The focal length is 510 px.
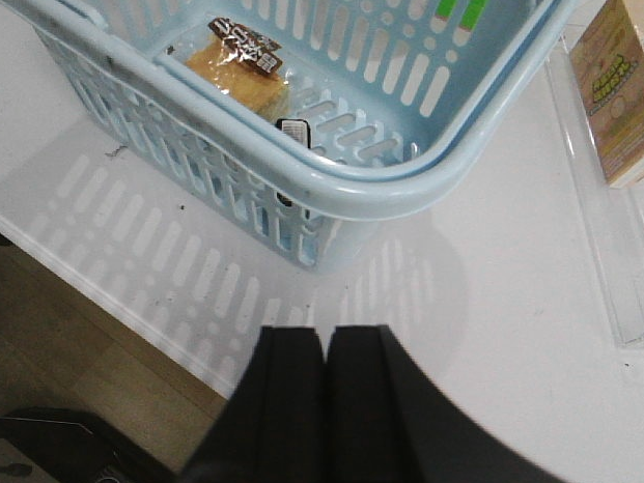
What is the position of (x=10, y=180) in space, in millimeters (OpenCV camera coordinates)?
(-242, -47, 396)

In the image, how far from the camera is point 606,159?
0.449 metres

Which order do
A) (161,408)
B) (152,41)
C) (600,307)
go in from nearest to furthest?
(600,307)
(152,41)
(161,408)

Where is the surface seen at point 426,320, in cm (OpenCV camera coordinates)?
(7.9, 6.0, 38.9)

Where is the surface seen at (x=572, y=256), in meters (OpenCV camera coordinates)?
(0.205, 0.012, 0.424)

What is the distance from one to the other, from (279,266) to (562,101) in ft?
1.053

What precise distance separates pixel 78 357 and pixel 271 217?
3.259 feet

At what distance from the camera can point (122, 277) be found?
1.234ft

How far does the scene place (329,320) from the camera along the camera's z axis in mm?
380

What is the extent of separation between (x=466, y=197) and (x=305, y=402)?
378 mm

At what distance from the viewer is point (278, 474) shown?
70 mm

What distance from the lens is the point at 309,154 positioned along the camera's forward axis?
0.213 meters

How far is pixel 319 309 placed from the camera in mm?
383

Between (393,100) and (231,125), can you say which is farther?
(393,100)

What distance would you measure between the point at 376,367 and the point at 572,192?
414mm

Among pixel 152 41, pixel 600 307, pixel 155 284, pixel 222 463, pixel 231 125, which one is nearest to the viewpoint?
pixel 222 463

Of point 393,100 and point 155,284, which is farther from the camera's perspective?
point 393,100

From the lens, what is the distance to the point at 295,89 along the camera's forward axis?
45.6 cm

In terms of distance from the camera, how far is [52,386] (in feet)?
3.645

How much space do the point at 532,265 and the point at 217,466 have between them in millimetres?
391

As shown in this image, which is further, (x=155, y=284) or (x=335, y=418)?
(x=155, y=284)

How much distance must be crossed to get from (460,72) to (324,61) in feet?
0.437

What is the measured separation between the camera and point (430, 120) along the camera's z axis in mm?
424
